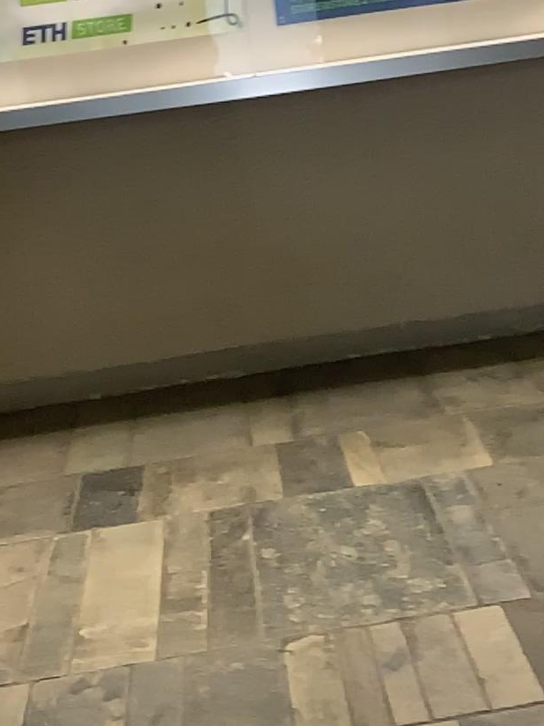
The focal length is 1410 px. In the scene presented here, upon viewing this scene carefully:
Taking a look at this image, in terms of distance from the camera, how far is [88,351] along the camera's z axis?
369 centimetres

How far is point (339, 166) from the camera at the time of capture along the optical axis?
3605 mm

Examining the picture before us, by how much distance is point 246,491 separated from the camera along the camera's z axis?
115 inches

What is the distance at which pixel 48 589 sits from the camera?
2.57m

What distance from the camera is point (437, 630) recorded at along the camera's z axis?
223 cm

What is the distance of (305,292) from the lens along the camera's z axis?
3.69 m

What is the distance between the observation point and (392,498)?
2781 millimetres

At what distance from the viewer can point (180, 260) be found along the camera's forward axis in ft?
12.0

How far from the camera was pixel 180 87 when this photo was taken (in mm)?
3386
